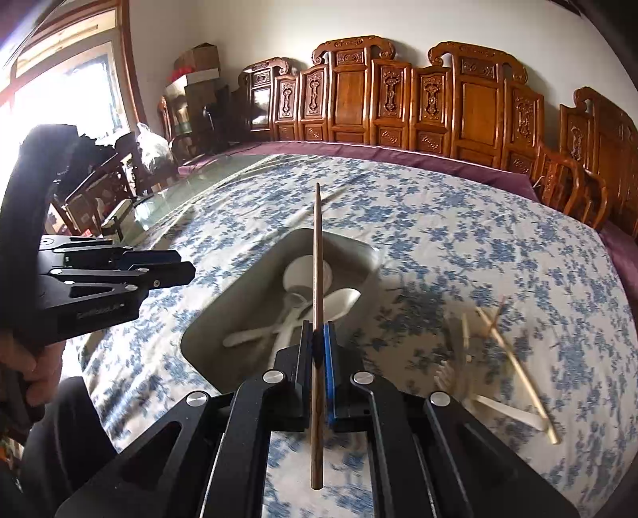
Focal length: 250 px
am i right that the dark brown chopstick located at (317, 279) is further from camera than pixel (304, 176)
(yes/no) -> No.
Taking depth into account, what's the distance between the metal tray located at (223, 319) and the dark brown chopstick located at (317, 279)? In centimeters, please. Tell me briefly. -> That's roughly 15 centimetres.
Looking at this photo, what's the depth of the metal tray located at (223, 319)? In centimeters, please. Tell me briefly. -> The depth is 24 centimetres.
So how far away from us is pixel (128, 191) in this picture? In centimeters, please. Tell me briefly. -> Roughly 118 centimetres from the viewpoint.
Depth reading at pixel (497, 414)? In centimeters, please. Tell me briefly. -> The camera is 15 centimetres from pixel (497, 414).
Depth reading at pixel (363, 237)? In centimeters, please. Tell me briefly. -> 37 centimetres.
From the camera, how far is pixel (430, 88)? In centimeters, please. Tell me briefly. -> It's roughly 87 centimetres from the lens.
